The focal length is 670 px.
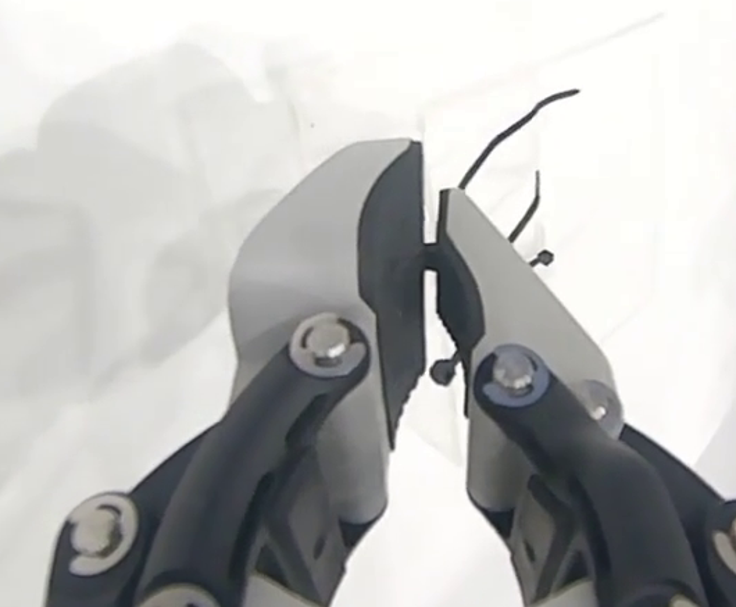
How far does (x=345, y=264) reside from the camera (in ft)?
0.331

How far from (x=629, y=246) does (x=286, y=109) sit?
18.8 cm

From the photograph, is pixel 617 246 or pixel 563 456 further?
pixel 617 246

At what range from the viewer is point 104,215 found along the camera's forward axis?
5.18 inches

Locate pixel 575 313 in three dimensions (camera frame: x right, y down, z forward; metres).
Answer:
(0.085, 0.004, 0.270)

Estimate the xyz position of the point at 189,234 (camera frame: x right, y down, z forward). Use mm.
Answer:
(-38, -15, 145)

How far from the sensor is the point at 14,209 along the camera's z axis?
0.120 m

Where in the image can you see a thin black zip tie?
(520, 122)

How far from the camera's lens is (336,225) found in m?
0.104

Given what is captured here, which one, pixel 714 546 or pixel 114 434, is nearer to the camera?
pixel 714 546

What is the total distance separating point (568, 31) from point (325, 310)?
0.156 meters

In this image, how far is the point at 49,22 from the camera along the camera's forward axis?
0.364 feet

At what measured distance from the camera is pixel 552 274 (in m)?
0.247

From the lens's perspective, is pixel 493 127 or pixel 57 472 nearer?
pixel 57 472

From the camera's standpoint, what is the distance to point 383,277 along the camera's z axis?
11.0cm

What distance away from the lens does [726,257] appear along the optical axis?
0.360 meters

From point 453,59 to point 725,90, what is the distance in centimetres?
19.1

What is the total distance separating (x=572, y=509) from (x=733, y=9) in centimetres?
28.8
